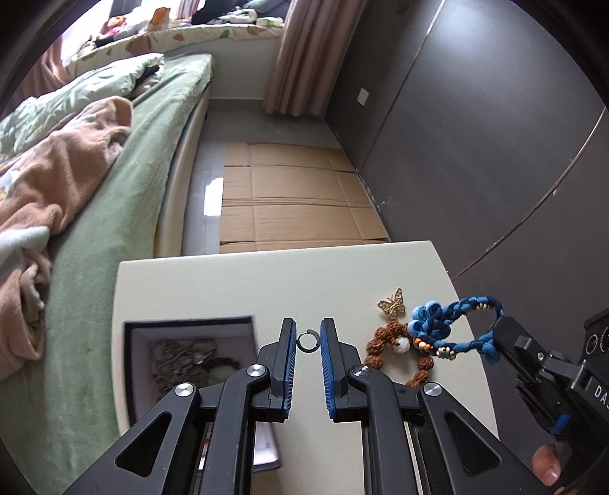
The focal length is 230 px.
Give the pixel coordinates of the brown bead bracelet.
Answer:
[399,348]

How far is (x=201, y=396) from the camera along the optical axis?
6.8 centimetres

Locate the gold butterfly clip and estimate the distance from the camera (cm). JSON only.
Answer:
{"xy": [392, 305], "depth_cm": 25.8}

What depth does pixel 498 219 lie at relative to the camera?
0.480m

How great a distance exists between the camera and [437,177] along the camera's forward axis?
2.219ft

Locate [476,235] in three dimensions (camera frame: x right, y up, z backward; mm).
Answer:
(505, 88, -559)

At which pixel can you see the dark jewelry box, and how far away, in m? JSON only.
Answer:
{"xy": [190, 324], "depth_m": 0.156}

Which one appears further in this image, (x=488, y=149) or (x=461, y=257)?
(x=461, y=257)

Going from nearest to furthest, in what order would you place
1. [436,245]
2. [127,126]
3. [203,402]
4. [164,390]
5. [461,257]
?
[203,402], [164,390], [127,126], [461,257], [436,245]

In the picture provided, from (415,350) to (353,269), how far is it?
0.406 feet

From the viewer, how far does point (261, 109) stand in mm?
1357

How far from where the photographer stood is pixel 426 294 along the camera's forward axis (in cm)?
28.7

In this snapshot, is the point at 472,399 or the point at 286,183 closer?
the point at 472,399

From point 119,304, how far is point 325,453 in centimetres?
25.3

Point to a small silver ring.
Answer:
[306,341]

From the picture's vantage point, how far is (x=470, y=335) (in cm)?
26.6

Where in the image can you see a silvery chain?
(183, 358)

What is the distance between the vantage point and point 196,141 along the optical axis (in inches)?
33.02

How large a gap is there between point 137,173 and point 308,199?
759mm

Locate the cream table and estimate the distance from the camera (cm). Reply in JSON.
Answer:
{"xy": [236, 289], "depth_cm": 23.3}

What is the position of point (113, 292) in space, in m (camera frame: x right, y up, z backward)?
(-0.215, -0.031, -0.195)

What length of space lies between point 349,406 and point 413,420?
24 mm

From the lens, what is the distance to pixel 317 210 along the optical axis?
960 mm
